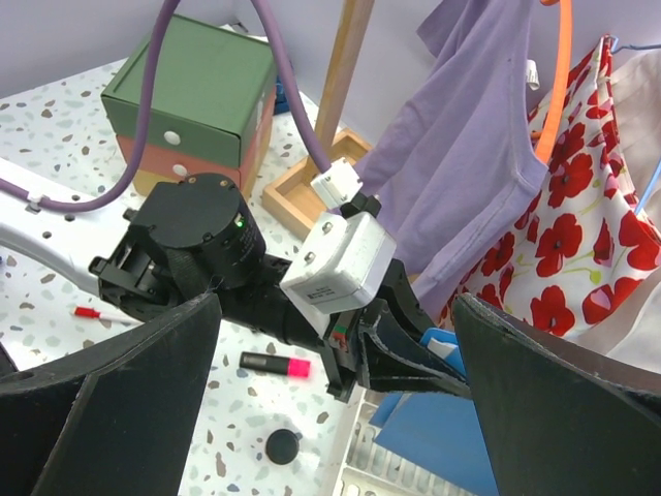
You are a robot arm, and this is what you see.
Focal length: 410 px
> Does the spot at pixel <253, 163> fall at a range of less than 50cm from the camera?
no
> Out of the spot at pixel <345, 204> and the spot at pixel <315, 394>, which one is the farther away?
the spot at pixel <315, 394>
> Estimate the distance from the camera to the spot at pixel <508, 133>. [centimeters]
around 36.6cm
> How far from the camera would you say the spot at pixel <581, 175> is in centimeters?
around 40.0cm
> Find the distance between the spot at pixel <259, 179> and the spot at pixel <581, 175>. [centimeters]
around 55.1cm
